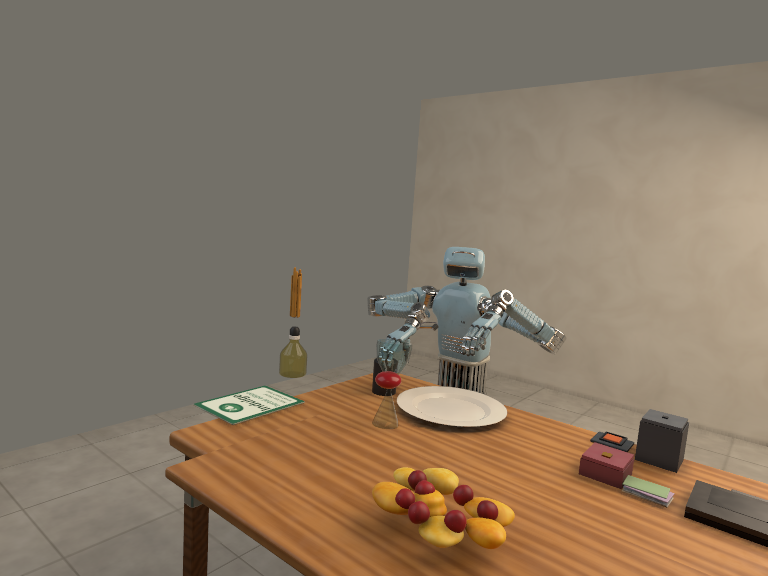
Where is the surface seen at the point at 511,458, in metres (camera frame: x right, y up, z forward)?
(0.397, -0.530, 1.590)

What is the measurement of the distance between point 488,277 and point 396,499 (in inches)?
167.19

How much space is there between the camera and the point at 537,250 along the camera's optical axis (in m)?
4.83

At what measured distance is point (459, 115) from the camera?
527.0 centimetres

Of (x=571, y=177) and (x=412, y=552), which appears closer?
(x=412, y=552)

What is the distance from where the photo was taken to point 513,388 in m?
4.79

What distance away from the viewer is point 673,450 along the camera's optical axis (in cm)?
157.0

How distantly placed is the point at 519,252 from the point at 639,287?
1113 mm

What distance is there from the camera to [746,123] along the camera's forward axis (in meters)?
3.78

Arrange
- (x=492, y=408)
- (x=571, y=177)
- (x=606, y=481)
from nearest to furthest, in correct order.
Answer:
1. (x=606, y=481)
2. (x=492, y=408)
3. (x=571, y=177)

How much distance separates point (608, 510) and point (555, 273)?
3628mm

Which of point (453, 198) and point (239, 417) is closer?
point (239, 417)

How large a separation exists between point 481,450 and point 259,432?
0.72 meters

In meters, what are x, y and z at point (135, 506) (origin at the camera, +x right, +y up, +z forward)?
(-1.222, -1.074, 2.512)

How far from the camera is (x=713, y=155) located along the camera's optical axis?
12.853ft

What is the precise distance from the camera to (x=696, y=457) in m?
3.54

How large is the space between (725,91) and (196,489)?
4452 millimetres

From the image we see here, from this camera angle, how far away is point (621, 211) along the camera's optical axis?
4352 millimetres

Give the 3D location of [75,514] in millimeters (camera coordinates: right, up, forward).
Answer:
(-1458, -1071, 2416)

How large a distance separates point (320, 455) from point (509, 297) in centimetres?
99.8

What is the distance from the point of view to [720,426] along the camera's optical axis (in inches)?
157.25

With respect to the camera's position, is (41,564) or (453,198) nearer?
(41,564)

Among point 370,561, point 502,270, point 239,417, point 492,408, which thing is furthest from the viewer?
point 502,270
